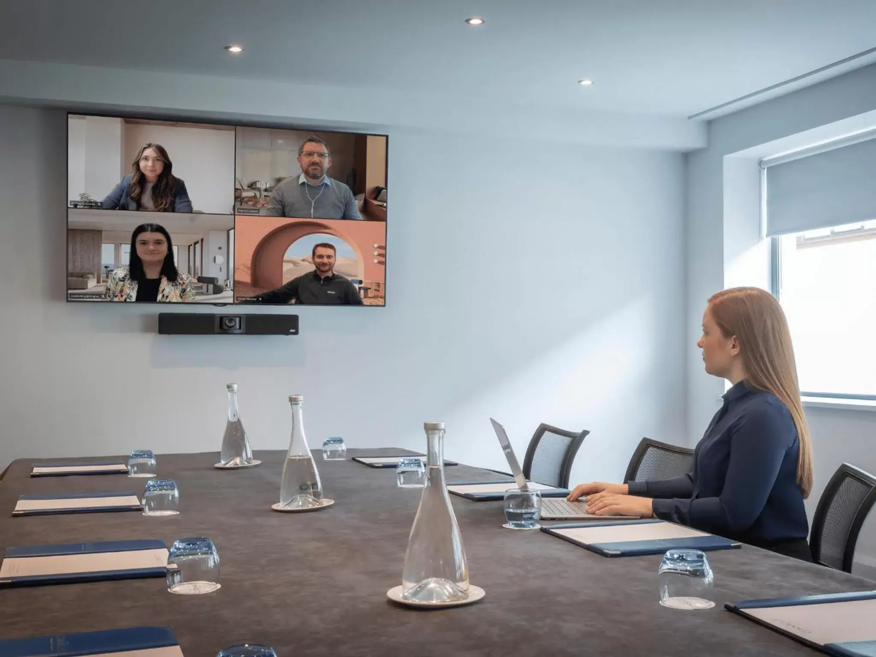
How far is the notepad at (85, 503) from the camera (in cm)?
233.6
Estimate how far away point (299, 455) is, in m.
2.27
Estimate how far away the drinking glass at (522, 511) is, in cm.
205.3
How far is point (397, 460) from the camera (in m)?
3.29
